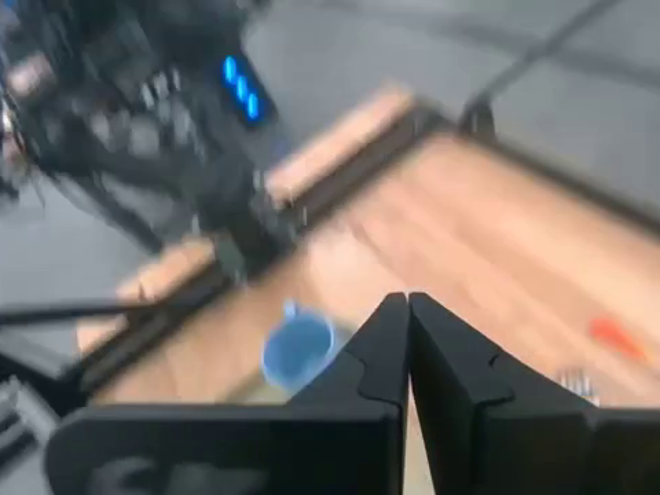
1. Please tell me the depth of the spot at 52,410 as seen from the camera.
It's about 67.1 cm away.
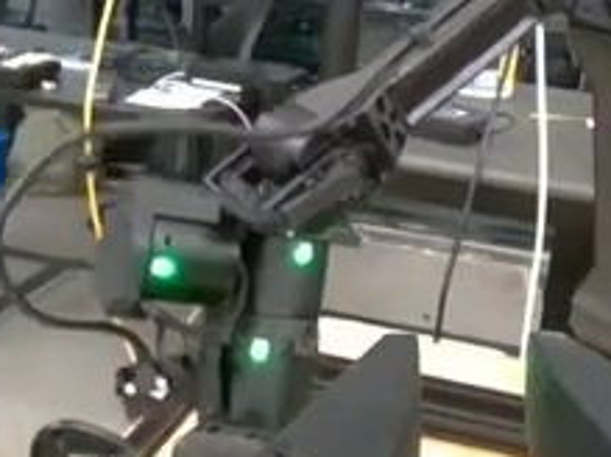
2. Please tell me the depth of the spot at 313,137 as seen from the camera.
It's about 50.9 cm away.
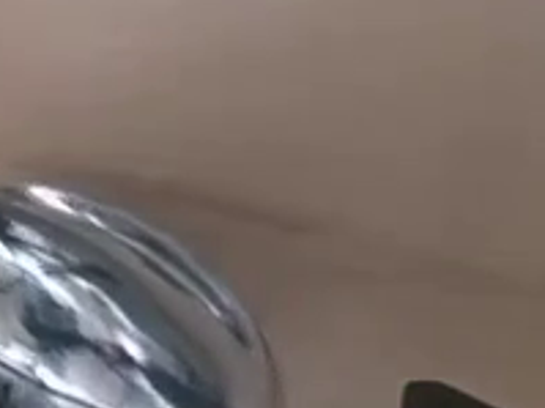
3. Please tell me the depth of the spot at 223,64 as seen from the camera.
It's about 11.9 cm away.
